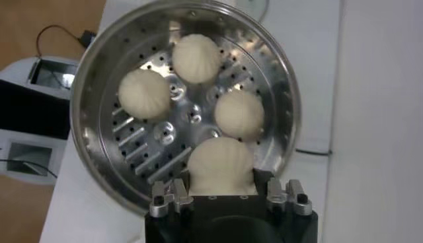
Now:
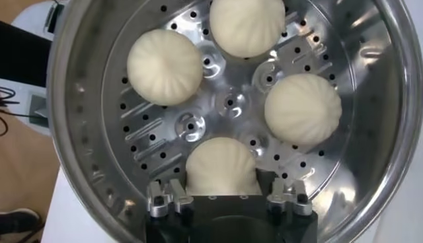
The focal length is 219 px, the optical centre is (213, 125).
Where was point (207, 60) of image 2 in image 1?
[173, 87]
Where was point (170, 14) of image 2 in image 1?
[146, 59]
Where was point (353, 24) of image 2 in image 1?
[262, 57]
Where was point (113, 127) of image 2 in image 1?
[108, 139]
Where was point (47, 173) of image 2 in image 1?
[21, 224]
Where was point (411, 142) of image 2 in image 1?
[298, 121]
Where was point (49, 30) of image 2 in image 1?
[31, 82]
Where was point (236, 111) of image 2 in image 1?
[197, 119]
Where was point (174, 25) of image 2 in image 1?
[149, 66]
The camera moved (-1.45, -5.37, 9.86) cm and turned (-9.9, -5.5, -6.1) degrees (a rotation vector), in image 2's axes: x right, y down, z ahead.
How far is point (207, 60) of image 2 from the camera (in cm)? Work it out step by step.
In image 1: (173, 87)
Lens distortion: small
With the camera's turn undone = (173, 87) rotated by (9.9, 5.5, 6.1) degrees = (199, 44)
Parallax in y = 44 - 60 = -16 px
Pixels from centre = 44 - 125 = -81 px
Depth = (focal length * move down - pixels from centre * move ahead) / parallax = (219 * (-5.37) - (-81) * 9.86) / (-16) = (-1176.03 - (-798.66)) / (-16) = -377.37 / (-16) = 23.6 cm
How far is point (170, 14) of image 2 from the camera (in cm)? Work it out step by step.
In image 1: (146, 59)
Lens distortion: small
With the camera's turn undone = (146, 59) rotated by (9.9, 5.5, 6.1) degrees = (174, 11)
Parallax in x = 174 - 170 = 4 px, too small to triangulate
Estimated depth ~ 23.5 cm
